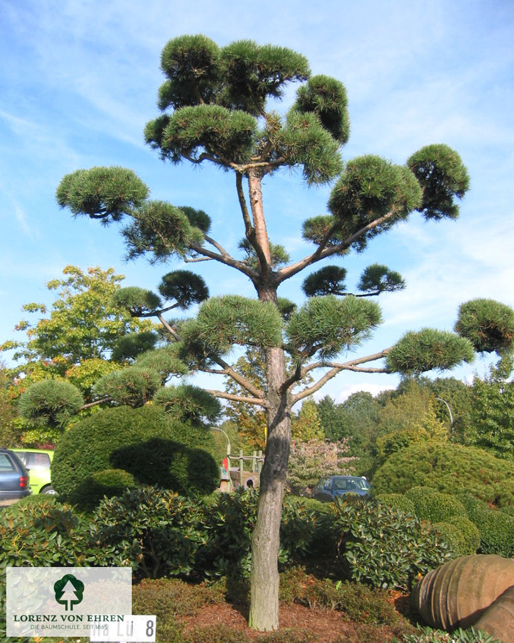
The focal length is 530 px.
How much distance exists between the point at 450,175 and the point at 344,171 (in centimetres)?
178

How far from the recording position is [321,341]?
3736 mm

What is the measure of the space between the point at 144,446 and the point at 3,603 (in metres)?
4.96

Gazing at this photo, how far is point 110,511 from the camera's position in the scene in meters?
5.70

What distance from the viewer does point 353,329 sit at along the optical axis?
3.67 meters

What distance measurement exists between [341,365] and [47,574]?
113 inches

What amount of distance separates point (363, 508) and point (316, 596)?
1185mm

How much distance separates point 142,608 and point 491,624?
2.71 meters

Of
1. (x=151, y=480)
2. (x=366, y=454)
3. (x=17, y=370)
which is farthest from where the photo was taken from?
(x=366, y=454)

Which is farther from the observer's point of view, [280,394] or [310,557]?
[310,557]

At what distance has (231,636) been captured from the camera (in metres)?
3.94

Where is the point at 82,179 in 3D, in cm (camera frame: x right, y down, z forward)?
(-156, -127, 471)

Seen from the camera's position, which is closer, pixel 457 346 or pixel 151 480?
pixel 457 346

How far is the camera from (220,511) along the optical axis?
5.84 m

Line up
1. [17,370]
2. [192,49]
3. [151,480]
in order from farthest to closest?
[17,370], [151,480], [192,49]

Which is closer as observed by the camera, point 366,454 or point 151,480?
point 151,480

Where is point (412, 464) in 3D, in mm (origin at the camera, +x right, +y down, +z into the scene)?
(2503, 2306, 8453)

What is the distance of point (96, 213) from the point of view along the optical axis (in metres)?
4.94

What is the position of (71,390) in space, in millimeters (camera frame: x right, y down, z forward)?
(-1827, 678, 5188)

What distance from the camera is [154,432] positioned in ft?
28.8

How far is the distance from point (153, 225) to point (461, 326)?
9.87 feet

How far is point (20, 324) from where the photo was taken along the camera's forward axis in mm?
17594

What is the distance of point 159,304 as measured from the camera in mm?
6176
